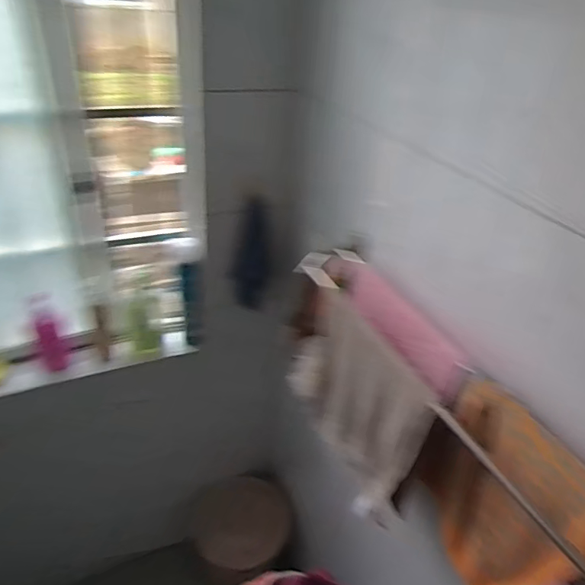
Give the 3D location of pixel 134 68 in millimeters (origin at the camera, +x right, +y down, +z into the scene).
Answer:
(-394, -561, 1214)

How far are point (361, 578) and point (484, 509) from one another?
0.996 metres

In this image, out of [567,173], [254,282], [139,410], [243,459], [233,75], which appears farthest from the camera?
[243,459]

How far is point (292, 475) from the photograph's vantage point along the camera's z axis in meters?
1.860

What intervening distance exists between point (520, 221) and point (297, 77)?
2.223 ft

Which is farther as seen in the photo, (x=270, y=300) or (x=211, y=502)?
(x=211, y=502)

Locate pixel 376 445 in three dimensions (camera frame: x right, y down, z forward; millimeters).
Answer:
(164, 299, 936)

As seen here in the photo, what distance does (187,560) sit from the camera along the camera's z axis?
6.237 ft

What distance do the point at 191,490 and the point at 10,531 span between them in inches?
23.35

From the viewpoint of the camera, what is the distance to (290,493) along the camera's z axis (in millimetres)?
1865

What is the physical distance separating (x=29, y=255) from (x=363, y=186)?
2.992 feet

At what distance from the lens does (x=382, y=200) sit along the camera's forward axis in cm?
129.1

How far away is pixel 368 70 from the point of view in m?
1.124

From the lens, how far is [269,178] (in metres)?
1.275

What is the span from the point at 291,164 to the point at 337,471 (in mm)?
1052

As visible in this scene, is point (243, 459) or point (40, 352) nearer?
point (40, 352)

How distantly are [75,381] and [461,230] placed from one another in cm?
119.0

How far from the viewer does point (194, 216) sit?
1.393 m

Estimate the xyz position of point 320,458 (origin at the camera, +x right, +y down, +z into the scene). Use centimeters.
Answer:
(10.3, 60.2, 174.4)

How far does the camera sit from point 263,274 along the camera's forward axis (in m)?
1.424

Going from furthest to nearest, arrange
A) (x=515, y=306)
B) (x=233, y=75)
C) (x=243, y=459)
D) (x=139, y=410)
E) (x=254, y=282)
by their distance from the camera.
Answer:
(x=243, y=459) → (x=139, y=410) → (x=254, y=282) → (x=515, y=306) → (x=233, y=75)

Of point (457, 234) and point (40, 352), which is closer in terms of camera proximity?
point (457, 234)

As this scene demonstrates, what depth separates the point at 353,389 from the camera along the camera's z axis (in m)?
0.964
